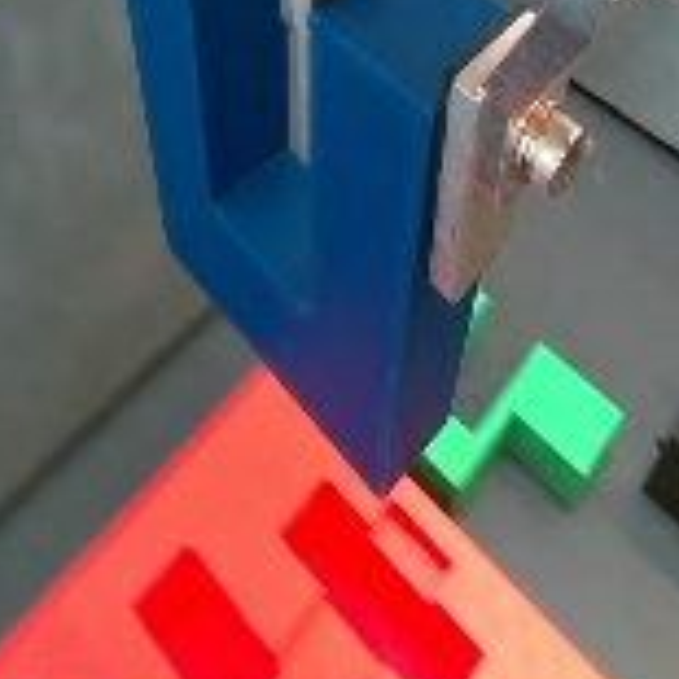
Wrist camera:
So how far away from us is pixel x=541, y=558 in this picture?
15.7 in
From this vantage point, how far off is pixel x=111, y=392?
17.5 in
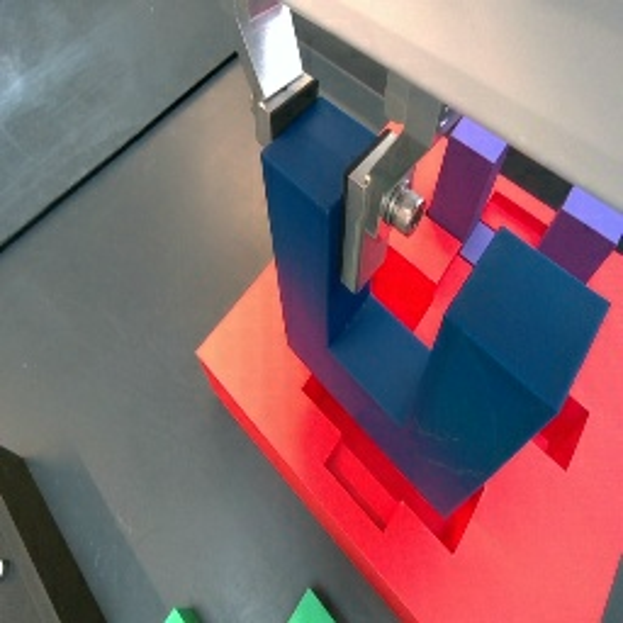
So how far away from us is pixel x=504, y=497 in this picture?
7.9 in
From this vantage point, how far off is pixel x=212, y=25?
16.8 in
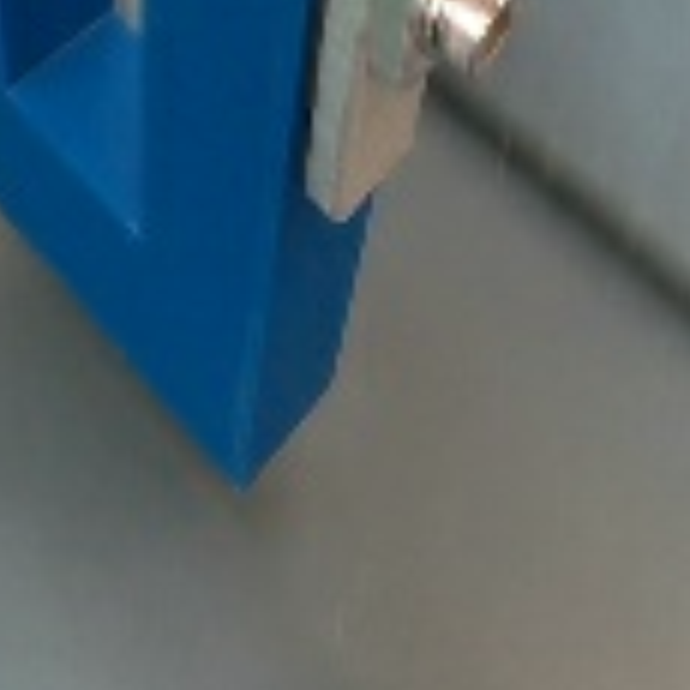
So how far away from us is pixel x=639, y=147 in this picture?
10.2 in
From this vantage point, how far off is pixel x=27, y=399?
8.7 in
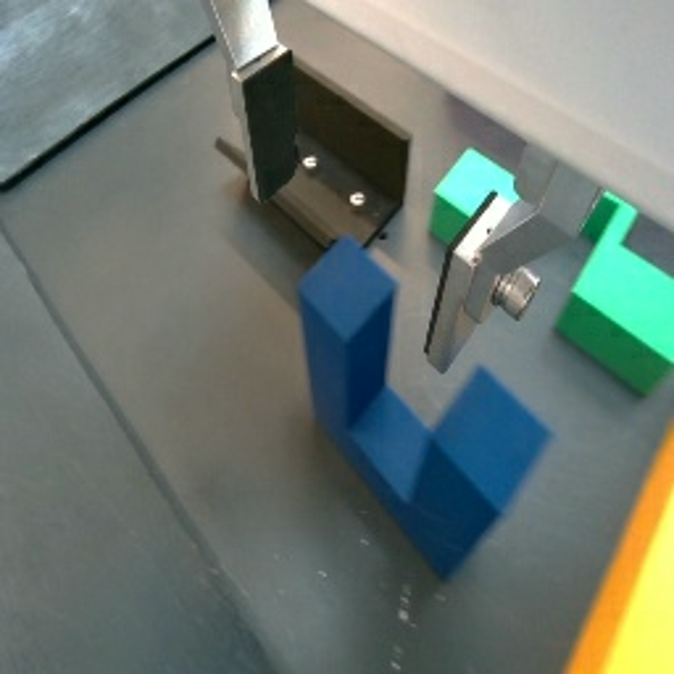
So how far away from us is pixel x=548, y=551 in this picture?
8.5 in
From this vantage point, how far off is pixel x=491, y=446?
5.4 in
